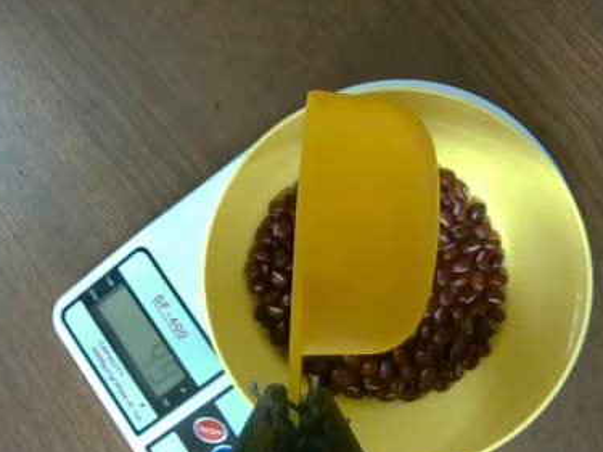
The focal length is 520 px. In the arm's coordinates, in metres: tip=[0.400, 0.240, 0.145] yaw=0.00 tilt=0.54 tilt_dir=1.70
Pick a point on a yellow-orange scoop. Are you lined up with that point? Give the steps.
Yellow-orange scoop: at (360, 222)
Going straight down, the gripper lands at: (326, 344)
Offset right in the image ≈ 0.011 m
Offset up in the image ≈ 0.035 m
Image right, in the arm's axes = (cos(yaw), sin(yaw)) = (cos(0.00), sin(0.00)) = (1.000, 0.000)
Image up, in the arm's axes = (-sin(yaw), cos(yaw)) = (0.000, 1.000)
Move = offset right × image right + offset up × image up = 0.011 × (1.000, 0.000) + 0.035 × (0.000, 1.000) = (0.011, 0.035) m
Target = tip + move = (0.400, 0.240) + (0.011, 0.035) = (0.411, 0.275) m
Distance to move = √(0.011² + 0.035²) = 0.037 m
Lined up (within 0.02 m)? 0.037 ≥ 0.02, so no
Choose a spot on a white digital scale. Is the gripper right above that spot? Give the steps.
White digital scale: at (142, 333)
Going straight down, the gripper lands at: (326, 344)
Offset right in the image ≈ -0.084 m
Offset up in the image ≈ -0.002 m
Image right, in the arm's axes = (cos(yaw), sin(yaw)) = (cos(0.00), sin(0.00)) = (1.000, 0.000)
Image up, in the arm's axes = (-sin(yaw), cos(yaw)) = (0.000, 1.000)
Move = offset right × image right + offset up × image up = -0.084 × (1.000, 0.000) + (-0.002) × (0.000, 1.000) = (-0.084, -0.002) m
Target = tip + move = (0.400, 0.240) + (-0.084, -0.002) = (0.316, 0.238) m
Distance to move = √((-0.084)² + (-0.002)²) = 0.084 m
Lined up (within 0.02 m)? 0.084 ≥ 0.02, so no
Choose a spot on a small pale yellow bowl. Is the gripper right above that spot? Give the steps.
Small pale yellow bowl: at (550, 280)
Going straight down, the gripper lands at: (326, 344)
Offset right in the image ≈ 0.074 m
Offset up in the image ≈ 0.024 m
Image right, in the arm's axes = (cos(yaw), sin(yaw)) = (cos(0.00), sin(0.00)) = (1.000, 0.000)
Image up, in the arm's axes = (-sin(yaw), cos(yaw)) = (0.000, 1.000)
Move = offset right × image right + offset up × image up = 0.074 × (1.000, 0.000) + 0.024 × (0.000, 1.000) = (0.074, 0.024) m
Target = tip + move = (0.400, 0.240) + (0.074, 0.024) = (0.474, 0.264) m
Distance to move = √(0.074² + 0.024²) = 0.078 m
Lined up (within 0.02 m)? 0.078 ≥ 0.02, so no
